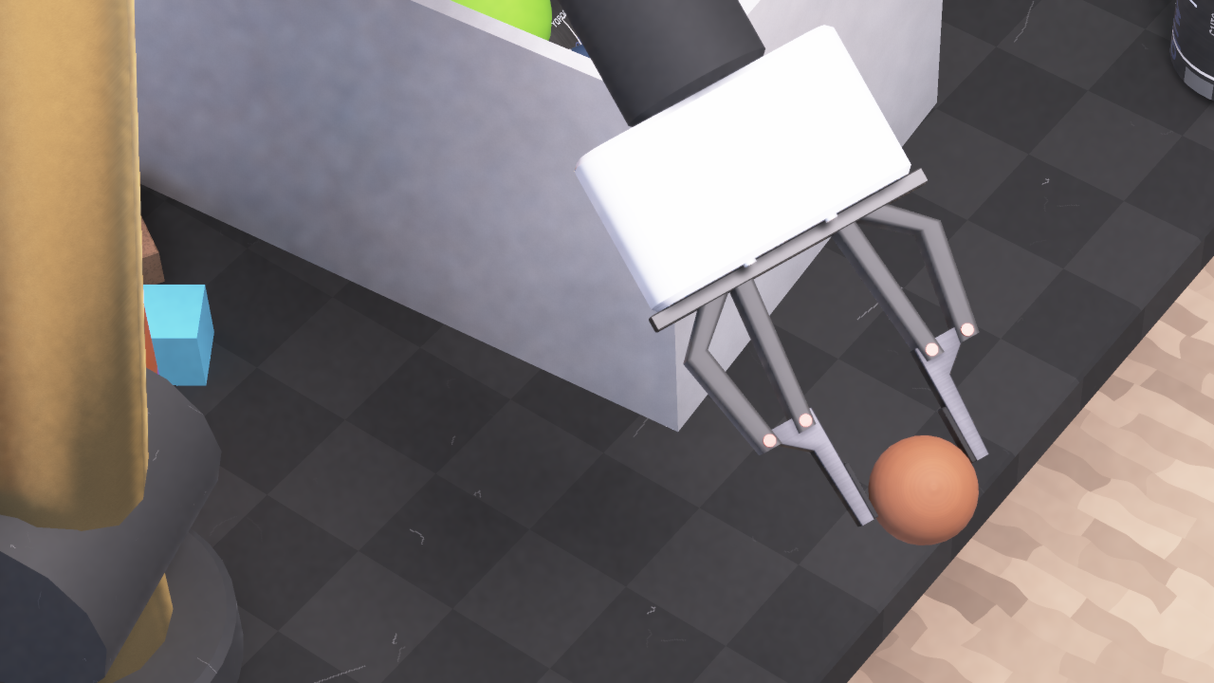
- sensor-to-ball at <923, 489> distance: 3.8 feet
- the spot at pixel <71, 572> distance to camera: 4.4 feet
- the spot at pixel <614, 270> ↔ the ball at <923, 489> distance: 1.2 feet
- range to the spot at pixel <614, 270>: 5.0 feet
- real distance the spot at pixel <71, 572> to the spot at pixel <217, 369>: 0.9 feet
- camera-nearest of the spot at pixel <192, 285> and the spot at pixel <134, 128>: The spot at pixel <134, 128>
- the spot at pixel <341, 549> observed depth: 5.0 feet
- the spot at pixel <288, 200> depth: 5.3 feet
